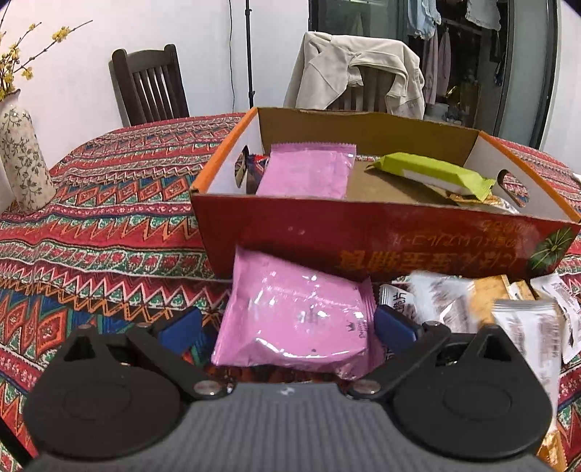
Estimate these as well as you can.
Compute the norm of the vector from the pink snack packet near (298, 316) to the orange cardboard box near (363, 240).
It's about 6.1 centimetres.
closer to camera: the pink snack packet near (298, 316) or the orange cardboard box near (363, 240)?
The pink snack packet is closer.
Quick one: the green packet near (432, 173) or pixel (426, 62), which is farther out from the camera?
Pixel (426, 62).
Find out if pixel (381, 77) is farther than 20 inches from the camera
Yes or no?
Yes
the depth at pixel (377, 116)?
Estimated at 31.2 centimetres.
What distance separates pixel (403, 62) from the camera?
86.3 centimetres.
